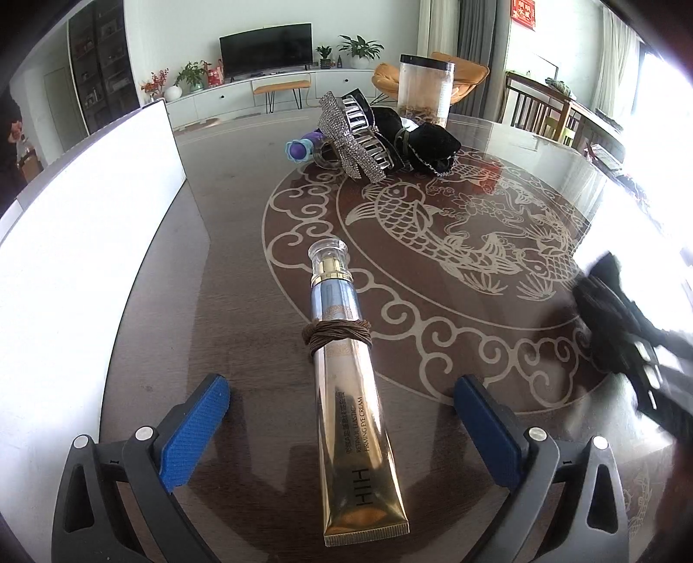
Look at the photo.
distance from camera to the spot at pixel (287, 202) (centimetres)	20.4
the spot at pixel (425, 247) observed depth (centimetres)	17.2
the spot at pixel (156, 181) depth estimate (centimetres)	18.1
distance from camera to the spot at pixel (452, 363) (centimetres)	12.5
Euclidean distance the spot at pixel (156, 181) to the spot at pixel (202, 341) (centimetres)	16.3
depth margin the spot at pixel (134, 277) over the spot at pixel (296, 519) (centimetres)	7.4
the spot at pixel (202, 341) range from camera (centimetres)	13.3
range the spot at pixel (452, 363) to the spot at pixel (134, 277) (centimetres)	21.7
